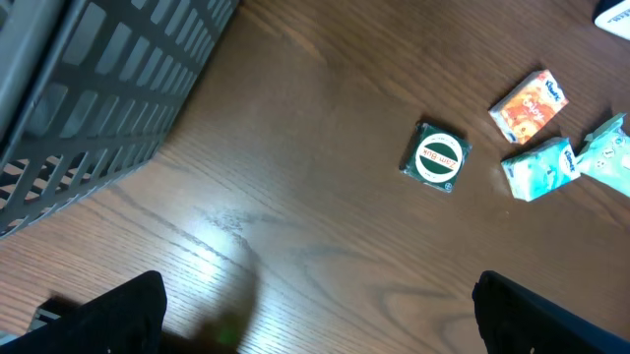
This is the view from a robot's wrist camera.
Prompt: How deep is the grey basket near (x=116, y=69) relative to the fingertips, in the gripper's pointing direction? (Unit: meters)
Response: 0.109 meters along the approach axis.

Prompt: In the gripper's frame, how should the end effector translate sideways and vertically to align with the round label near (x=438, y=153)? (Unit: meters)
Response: Move 0.137 meters right and 0.063 meters down.

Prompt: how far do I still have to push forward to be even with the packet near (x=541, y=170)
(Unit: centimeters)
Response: Approximately 26.4 centimeters.

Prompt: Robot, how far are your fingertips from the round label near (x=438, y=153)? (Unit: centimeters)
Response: Estimated at 30.7 centimeters.

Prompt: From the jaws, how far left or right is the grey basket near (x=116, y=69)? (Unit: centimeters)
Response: I'd say 10.8 centimeters left.

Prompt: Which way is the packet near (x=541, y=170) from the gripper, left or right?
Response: That's right.

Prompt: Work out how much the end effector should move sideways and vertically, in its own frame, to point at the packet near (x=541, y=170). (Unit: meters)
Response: Move 0.260 meters right and 0.082 meters down.

